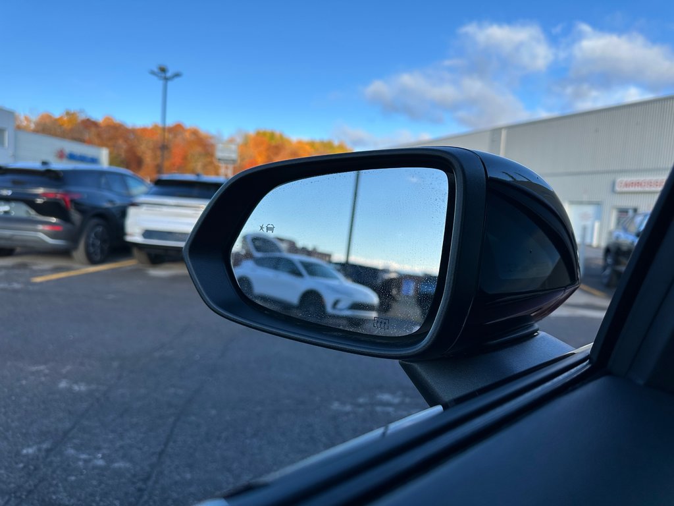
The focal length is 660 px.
Width across the mirror glass near (348, 248), please. Measure in m. Just the number.
0.158

Determine the length of the side mirror near (386, 250). Measure in m. Just the number.
0.281

